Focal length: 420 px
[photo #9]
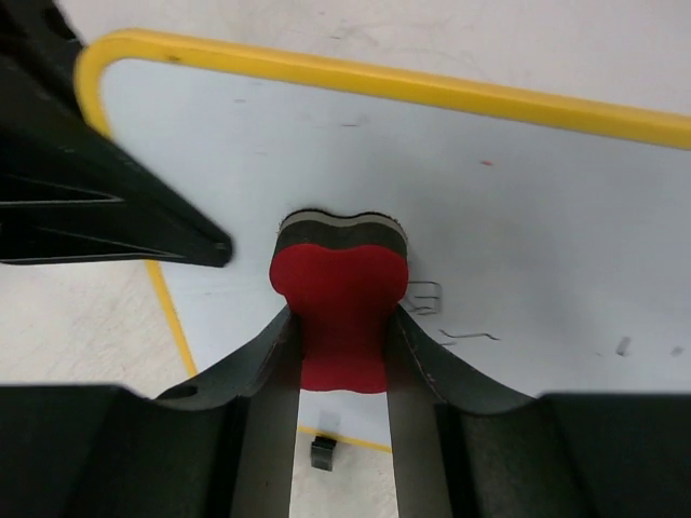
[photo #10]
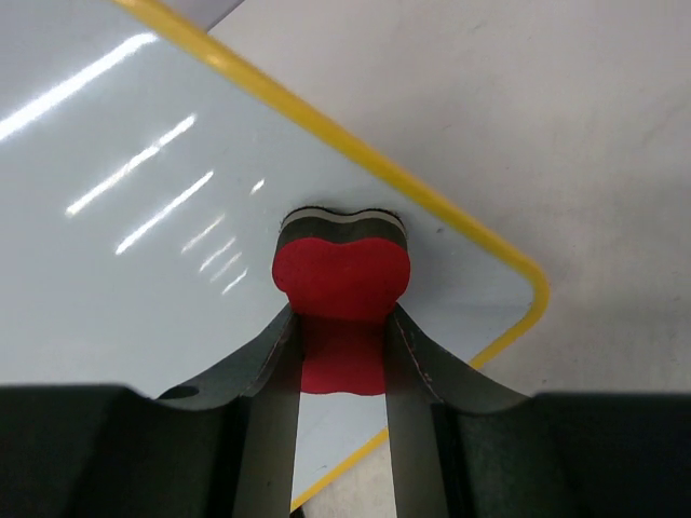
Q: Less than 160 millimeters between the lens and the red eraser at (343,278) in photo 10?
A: yes
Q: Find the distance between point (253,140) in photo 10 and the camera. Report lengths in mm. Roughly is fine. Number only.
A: 117
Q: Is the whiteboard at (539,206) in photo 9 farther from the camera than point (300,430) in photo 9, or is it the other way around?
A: point (300,430) in photo 9
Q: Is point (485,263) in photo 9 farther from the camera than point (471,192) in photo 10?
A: no
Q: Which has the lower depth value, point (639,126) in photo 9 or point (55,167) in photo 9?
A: point (639,126) in photo 9
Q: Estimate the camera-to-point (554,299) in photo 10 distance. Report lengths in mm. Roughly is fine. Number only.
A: 169
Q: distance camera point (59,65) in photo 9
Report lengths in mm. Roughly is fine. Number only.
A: 115
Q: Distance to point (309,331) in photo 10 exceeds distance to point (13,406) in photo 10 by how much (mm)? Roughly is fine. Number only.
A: 97
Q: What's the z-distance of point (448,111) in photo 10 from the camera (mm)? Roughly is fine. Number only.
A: 220
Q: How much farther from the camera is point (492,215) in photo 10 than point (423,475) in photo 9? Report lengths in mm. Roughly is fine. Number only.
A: 119
